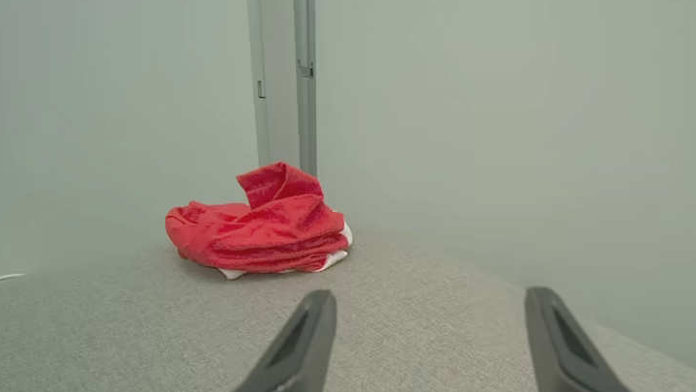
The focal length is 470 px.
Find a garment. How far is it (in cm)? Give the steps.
Position in the image: (259, 227)
Edges: (199, 264), (324, 201)
Size in pixels = √((324 − 199)² + (264 − 201)²) = 140 px
True size ≈ 12.3 cm
Distance from the camera = focal length × true size ÷ size in pixels = 470 × 12.3 ÷ 140 = 41.3 cm
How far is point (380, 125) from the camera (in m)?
0.861
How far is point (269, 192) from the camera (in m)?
0.440
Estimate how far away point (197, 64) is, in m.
0.791
